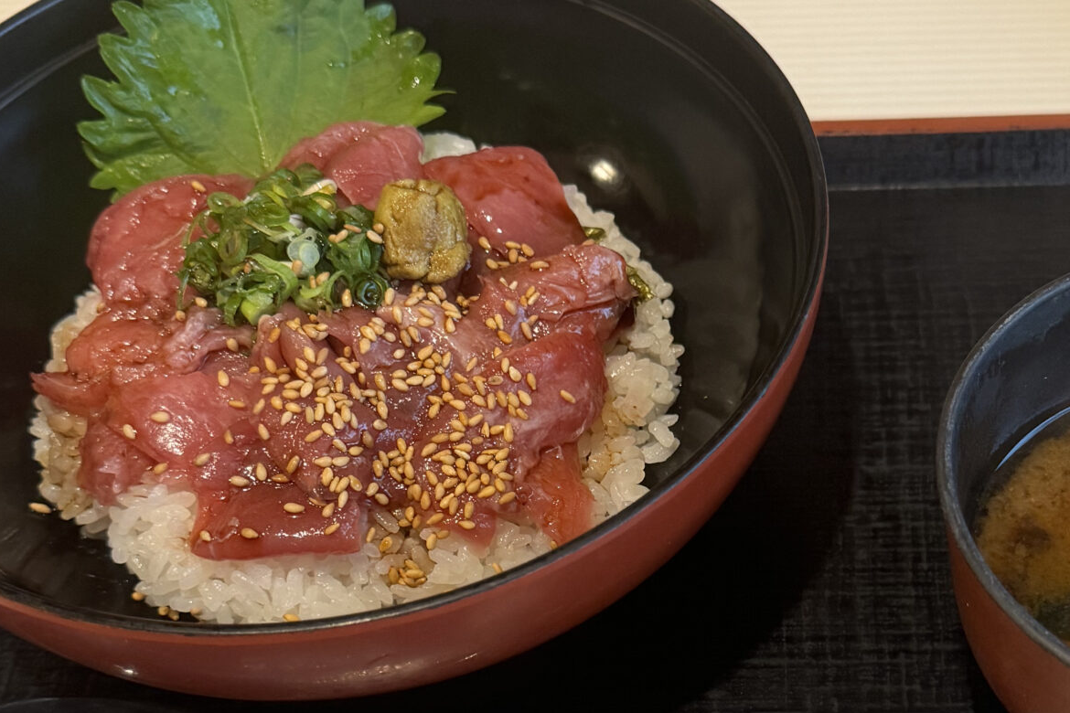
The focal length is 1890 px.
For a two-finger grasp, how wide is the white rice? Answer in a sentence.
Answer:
Width-wise, the white rice comes in at 109 mm.
